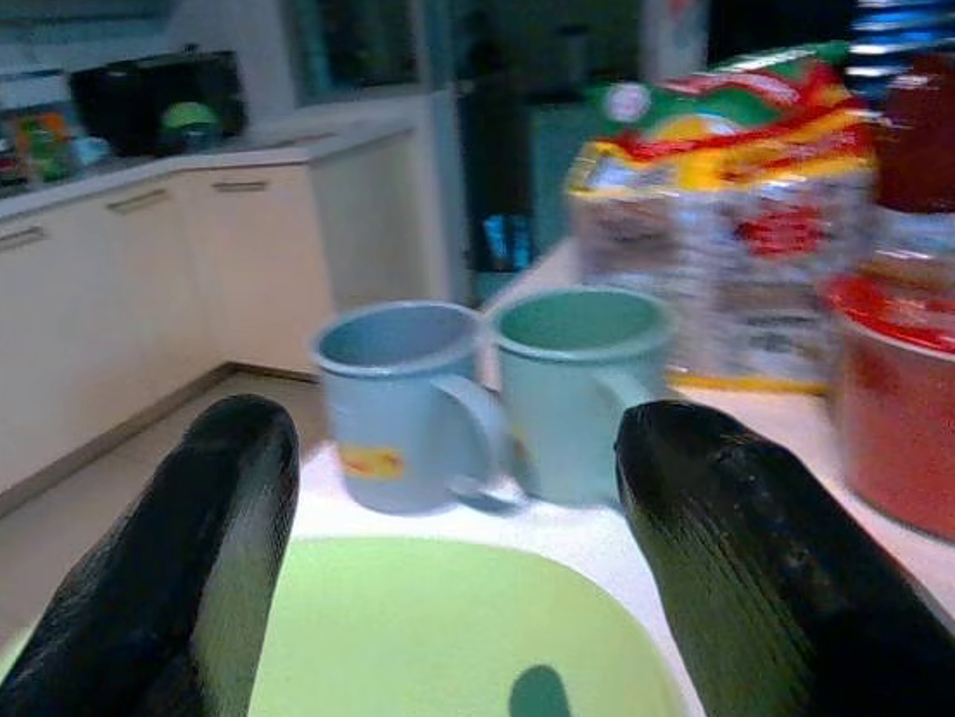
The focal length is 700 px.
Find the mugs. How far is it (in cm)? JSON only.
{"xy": [403, 406], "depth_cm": 30.1}
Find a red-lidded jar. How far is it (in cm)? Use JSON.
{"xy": [893, 406], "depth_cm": 26.7}
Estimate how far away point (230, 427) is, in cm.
8.4
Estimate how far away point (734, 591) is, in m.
0.070
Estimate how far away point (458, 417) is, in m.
0.307
